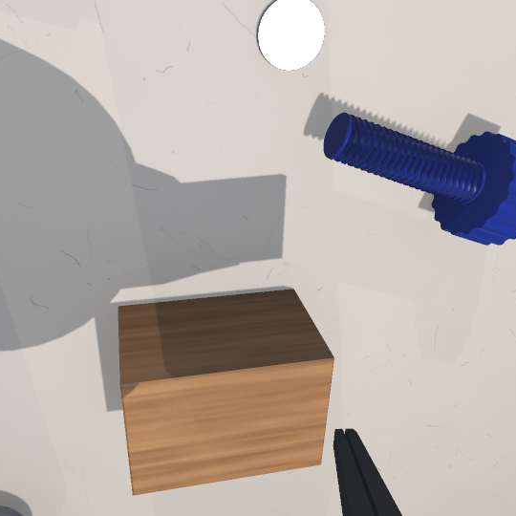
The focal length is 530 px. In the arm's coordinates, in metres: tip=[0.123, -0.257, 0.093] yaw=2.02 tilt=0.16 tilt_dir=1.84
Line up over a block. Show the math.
Block: at (222, 388)
Where the gripper would land: (258, 268)
Error right in the image: about -0.024 m
Error up in the image: about -0.017 m
Image right, in the arm's axes = (cos(yaw), sin(yaw)) = (cos(2.02), sin(2.02)) = (-0.434, 0.901)
Image up, in the arm's axes = (-sin(yaw), cos(yaw)) = (-0.901, -0.434)
Move = error right * image right + error up * image up = -0.024 * (-0.434, 0.901) + (-0.017) * (-0.901, -0.434) = (0.026, -0.014) m
Target = tip + move = (0.123, -0.257) + (0.026, -0.014) = (0.149, -0.271) m
Distance to move = sqrt(0.026^2 + (-0.014)^2) = 0.030 m
Already lined up (within 0.02 m)? 0.030 >= 0.02, so no
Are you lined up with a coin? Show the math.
Coin: at (290, 33)
Where the gripper would land: (258, 268)
Error right in the image: about 0.008 m
Error up in the image: about 0.086 m
Image right, in the arm's axes = (cos(yaw), sin(yaw)) = (cos(2.02), sin(2.02)) = (-0.434, 0.901)
Image up, in the arm's axes = (-sin(yaw), cos(yaw)) = (-0.901, -0.434)
Move = error right * image right + error up * image up = 0.008 * (-0.434, 0.901) + 0.086 * (-0.901, -0.434) = (-0.081, -0.030) m
Target = tip + move = (0.123, -0.257) + (-0.081, -0.030) = (0.042, -0.287) m
Distance to move = sqrt((-0.081)^2 + (-0.030)^2) = 0.086 m
Lined up (within 0.02 m)? 0.086 >= 0.02, so no
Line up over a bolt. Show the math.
Bolt: at (473, 184)
Where the gripper would land: (258, 268)
Error right in the image: about 0.070 m
Error up in the image: about 0.039 m
Image right, in the arm's axes = (cos(yaw), sin(yaw)) = (cos(2.02), sin(2.02)) = (-0.434, 0.901)
Image up, in the arm's axes = (-sin(yaw), cos(yaw)) = (-0.901, -0.434)
Move = error right * image right + error up * image up = 0.070 * (-0.434, 0.901) + 0.039 * (-0.901, -0.434) = (-0.066, 0.046) m
Target = tip + move = (0.123, -0.257) + (-0.066, 0.046) = (0.057, -0.211) m
Distance to move = sqrt((-0.066)^2 + 0.046^2) = 0.080 m
Already lined up (within 0.02 m)? 0.080 >= 0.02, so no
